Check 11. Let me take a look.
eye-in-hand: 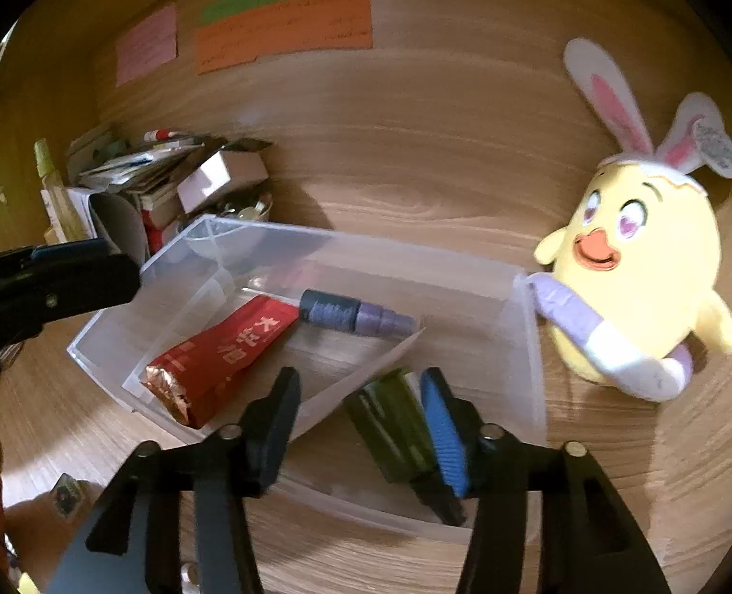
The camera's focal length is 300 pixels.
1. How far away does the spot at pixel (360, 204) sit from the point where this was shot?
0.300 m
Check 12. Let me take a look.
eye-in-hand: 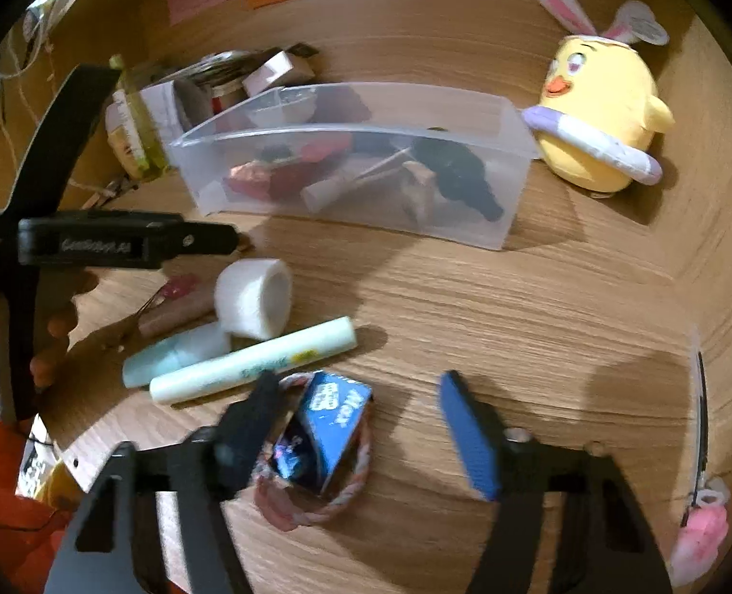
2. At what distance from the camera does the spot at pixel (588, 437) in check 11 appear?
0.155 m
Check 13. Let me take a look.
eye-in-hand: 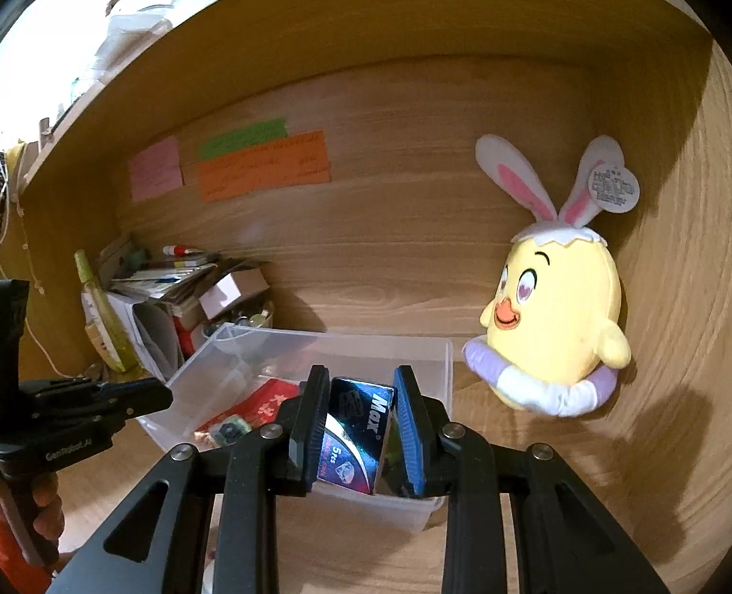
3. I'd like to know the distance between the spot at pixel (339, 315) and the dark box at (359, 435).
0.316 m
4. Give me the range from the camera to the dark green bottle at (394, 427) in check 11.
0.133 m
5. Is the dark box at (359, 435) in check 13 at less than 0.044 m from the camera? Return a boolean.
False
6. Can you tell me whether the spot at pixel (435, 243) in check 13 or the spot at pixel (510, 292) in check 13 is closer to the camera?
The spot at pixel (510, 292) in check 13
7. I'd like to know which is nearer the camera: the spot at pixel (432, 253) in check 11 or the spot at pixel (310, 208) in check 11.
The spot at pixel (432, 253) in check 11
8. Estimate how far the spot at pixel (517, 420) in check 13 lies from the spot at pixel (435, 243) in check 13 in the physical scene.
0.217 m
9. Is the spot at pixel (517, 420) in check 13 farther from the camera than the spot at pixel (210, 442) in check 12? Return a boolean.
True
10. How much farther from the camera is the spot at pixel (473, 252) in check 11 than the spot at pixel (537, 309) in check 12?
0.150 m
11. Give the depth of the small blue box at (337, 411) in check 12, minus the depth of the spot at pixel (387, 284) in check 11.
-0.107 m
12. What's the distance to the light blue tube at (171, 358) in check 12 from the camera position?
0.126 m
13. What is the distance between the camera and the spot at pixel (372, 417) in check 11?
0.137 m
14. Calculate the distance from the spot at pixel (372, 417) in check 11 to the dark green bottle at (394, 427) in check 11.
0.012 m
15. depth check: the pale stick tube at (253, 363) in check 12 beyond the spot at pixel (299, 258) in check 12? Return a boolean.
False
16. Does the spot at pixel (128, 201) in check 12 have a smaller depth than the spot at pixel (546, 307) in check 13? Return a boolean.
False
